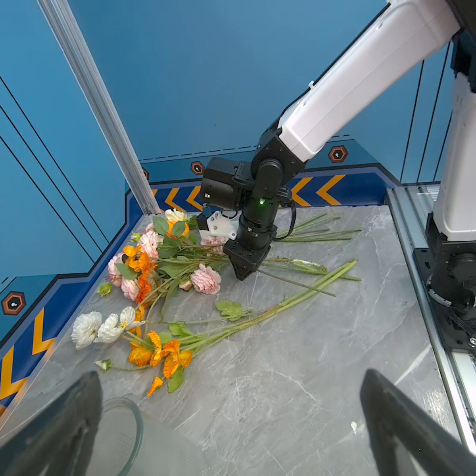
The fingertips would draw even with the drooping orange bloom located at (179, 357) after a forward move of 248 mm.
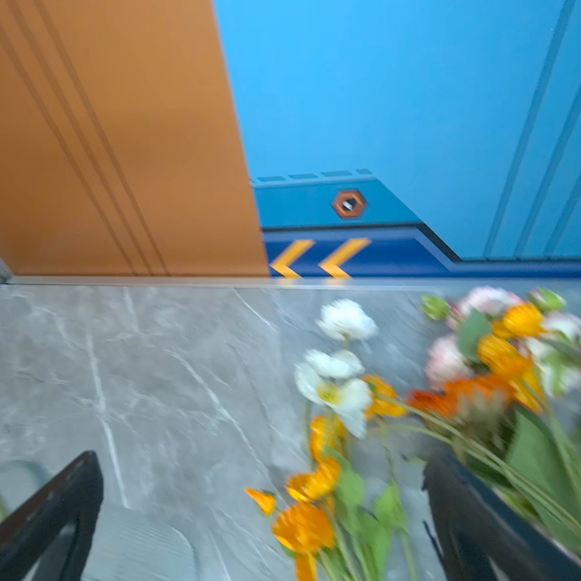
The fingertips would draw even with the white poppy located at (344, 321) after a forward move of 252 mm.
